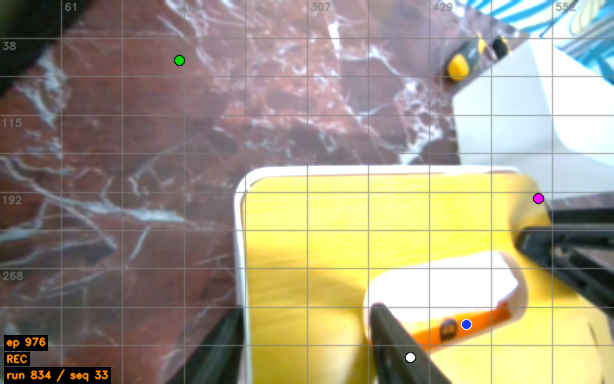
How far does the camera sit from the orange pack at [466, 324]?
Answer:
11.8 cm
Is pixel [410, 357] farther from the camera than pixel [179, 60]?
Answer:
no
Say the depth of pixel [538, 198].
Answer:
15.1 cm
